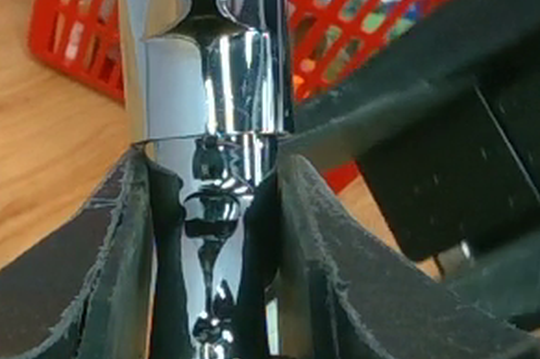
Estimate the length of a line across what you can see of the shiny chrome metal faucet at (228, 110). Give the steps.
Real size ≈ 2.6 cm
Edges: (130, 117), (290, 106)
Size in the image = √((290 - 130)² + (117 - 106)²) = 160 px
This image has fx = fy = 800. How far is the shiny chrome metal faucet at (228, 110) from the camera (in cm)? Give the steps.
Distance = focal length · real size / size in the image = 800 · 2.6 / 160 = 13.0 cm
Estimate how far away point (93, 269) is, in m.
0.092
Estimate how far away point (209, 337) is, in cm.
11.8
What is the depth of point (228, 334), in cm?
11.8
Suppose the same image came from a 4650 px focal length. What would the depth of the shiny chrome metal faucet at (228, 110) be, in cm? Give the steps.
Distance = focal length · real size / size in the image = 4650 · 2.6 / 160 = 75.6 cm
